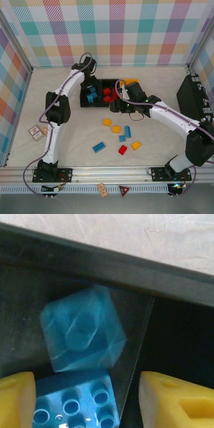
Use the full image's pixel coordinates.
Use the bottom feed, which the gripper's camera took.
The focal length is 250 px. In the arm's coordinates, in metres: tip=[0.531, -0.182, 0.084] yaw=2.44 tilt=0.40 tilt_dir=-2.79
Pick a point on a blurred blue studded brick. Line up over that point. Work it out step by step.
Blurred blue studded brick: pixel (84, 327)
Going straight down, the gripper lands at: (71, 350)
Error right in the image ~ 0.008 m
Error up in the image ~ 0.012 m
Image right, in the arm's axes = (cos(yaw), sin(yaw)) = (cos(2.44), sin(2.44)) = (-0.764, 0.645)
Image up, in the arm's axes = (-sin(yaw), cos(yaw)) = (-0.645, -0.764)
Move = error right * image right + error up * image up = 0.008 * (-0.764, 0.645) + 0.012 * (-0.645, -0.764) = (-0.014, -0.004) m
New position = tip + move = (0.531, -0.182) + (-0.014, -0.004) = (0.517, -0.186) m
Length of the move = sqrt((-0.014)**2 + (-0.004)**2) = 0.015 m
Lined up already (within 0.02 m)? 0.015 < 0.02, so yes
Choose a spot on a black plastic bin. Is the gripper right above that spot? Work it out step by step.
Black plastic bin: pixel (76, 259)
Going straight down, the gripper lands at: (71, 350)
Error right in the image ~ -0.007 m (as if seen from straight overhead; perspective puts the point's pixel right of the landing spot)
Error up in the image ~ 0.047 m
Image right, in the arm's axes = (cos(yaw), sin(yaw)) = (cos(2.44), sin(2.44)) = (-0.764, 0.645)
Image up, in the arm's axes = (-sin(yaw), cos(yaw)) = (-0.645, -0.764)
Move = error right * image right + error up * image up = -0.007 * (-0.764, 0.645) + 0.047 * (-0.645, -0.764) = (-0.025, -0.040) m
New position = tip + move = (0.531, -0.182) + (-0.025, -0.040) = (0.506, -0.222) m
Length of the move = sqrt((-0.025)**2 + (-0.040)**2) = 0.047 m
Lined up (within 0.02 m)? 0.047 >= 0.02, so no
